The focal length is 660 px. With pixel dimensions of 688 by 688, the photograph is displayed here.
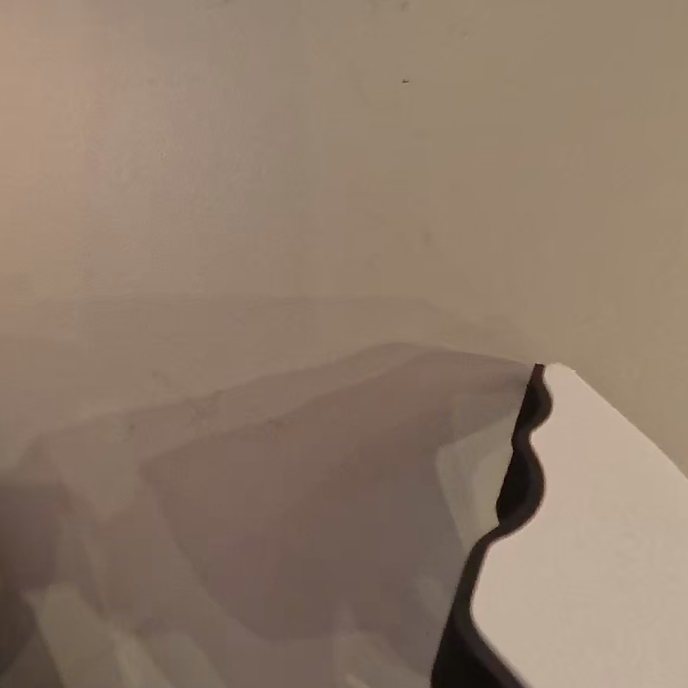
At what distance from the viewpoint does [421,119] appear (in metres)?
0.16

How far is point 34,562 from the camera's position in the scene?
12.0cm

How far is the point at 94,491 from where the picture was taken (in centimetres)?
12.6

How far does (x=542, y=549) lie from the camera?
0.09 metres

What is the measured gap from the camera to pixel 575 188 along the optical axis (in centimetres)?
16.1

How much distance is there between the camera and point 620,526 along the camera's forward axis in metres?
0.09

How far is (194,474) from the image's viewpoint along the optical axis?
131 mm

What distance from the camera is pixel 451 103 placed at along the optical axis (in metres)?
0.16

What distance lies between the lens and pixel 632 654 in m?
0.07
